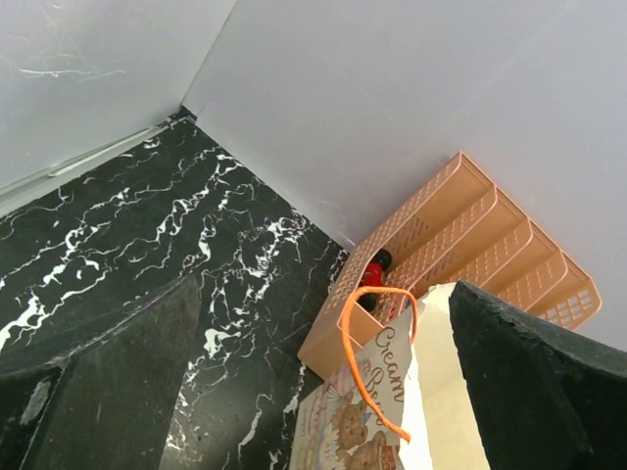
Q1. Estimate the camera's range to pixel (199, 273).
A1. 56.0 cm.

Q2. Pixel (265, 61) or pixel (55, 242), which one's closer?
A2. Pixel (55, 242).

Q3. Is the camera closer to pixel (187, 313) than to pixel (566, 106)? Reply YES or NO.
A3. YES.

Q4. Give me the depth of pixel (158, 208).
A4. 58.8 cm.

